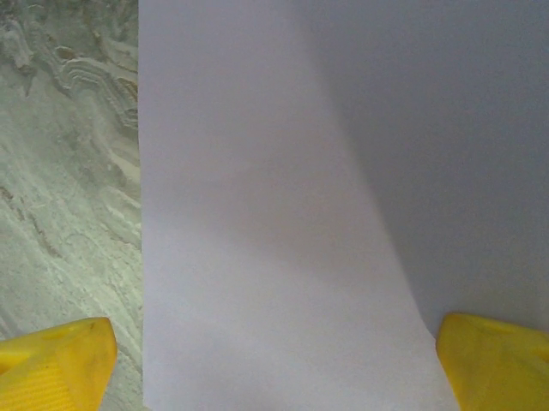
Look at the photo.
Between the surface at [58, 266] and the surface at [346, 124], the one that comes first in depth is the surface at [346, 124].
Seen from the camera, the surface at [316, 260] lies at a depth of 4.3 inches.
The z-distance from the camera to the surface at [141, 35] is 5.1 inches.
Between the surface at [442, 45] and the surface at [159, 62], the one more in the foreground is the surface at [442, 45].
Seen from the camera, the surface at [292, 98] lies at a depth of 4.1 inches.
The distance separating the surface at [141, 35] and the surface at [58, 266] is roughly 5.5 inches.
